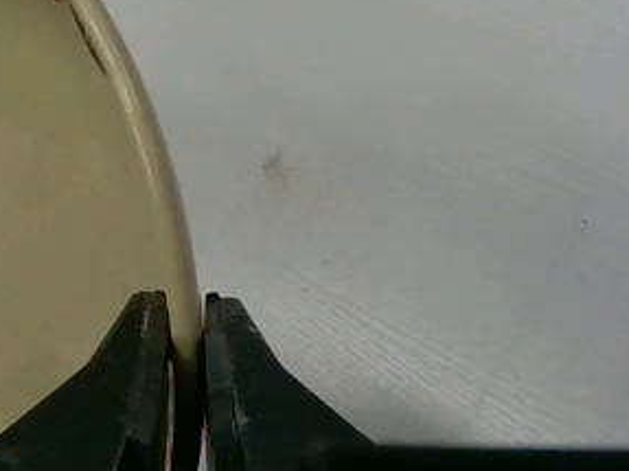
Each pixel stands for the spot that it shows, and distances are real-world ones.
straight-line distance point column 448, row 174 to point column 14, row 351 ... 9.8 in
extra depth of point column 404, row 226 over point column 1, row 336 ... 7.9 in
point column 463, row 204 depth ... 15.5 in
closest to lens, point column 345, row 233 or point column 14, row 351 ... point column 14, row 351
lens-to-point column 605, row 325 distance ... 14.2 in
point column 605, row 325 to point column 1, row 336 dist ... 9.8 in
